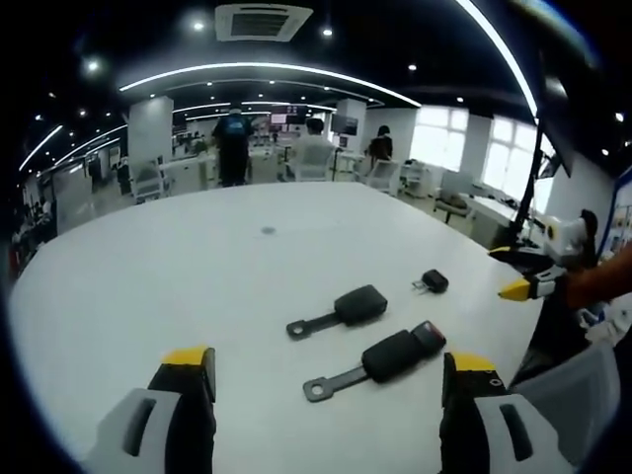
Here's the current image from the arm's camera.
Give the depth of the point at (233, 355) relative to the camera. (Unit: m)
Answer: 0.228 m.
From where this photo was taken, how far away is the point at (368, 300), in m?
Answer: 0.307 m.
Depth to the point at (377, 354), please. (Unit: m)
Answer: 0.230 m.
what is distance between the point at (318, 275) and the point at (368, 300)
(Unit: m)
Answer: 0.123 m.
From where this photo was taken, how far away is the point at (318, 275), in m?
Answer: 0.397 m.
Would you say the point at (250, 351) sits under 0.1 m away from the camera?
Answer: No.
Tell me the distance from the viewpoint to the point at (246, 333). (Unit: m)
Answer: 0.262 m.
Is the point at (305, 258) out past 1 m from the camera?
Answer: No.
